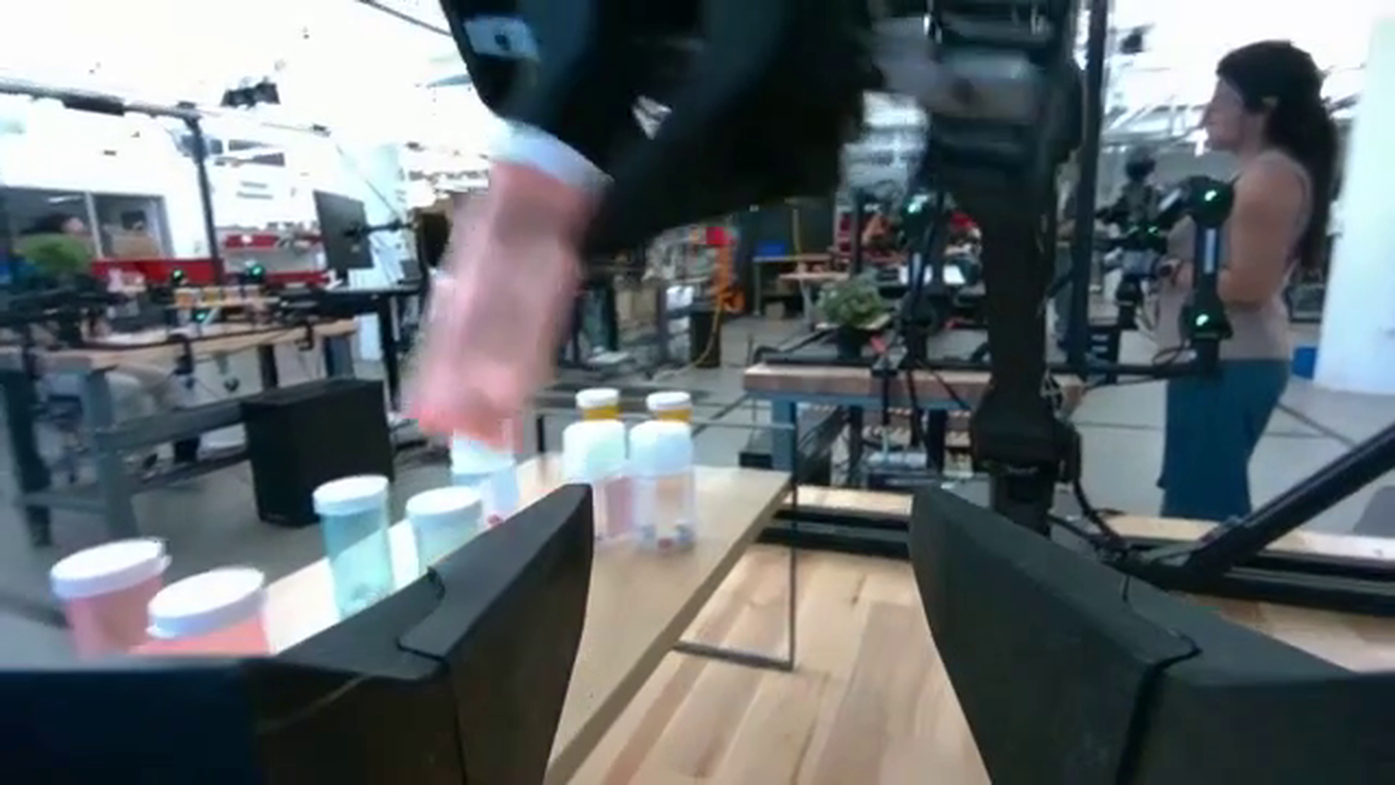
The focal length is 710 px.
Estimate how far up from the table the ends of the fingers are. 25.4 centimeters
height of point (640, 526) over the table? 15.9 centimeters
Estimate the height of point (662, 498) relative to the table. 17.4 centimeters
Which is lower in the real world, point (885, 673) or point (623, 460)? point (885, 673)
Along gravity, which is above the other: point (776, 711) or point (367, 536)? point (367, 536)
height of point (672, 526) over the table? 15.8 centimeters
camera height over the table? 29.5 centimeters
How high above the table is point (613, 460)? 19.4 centimeters
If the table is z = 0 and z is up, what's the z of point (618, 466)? 19.1 centimeters
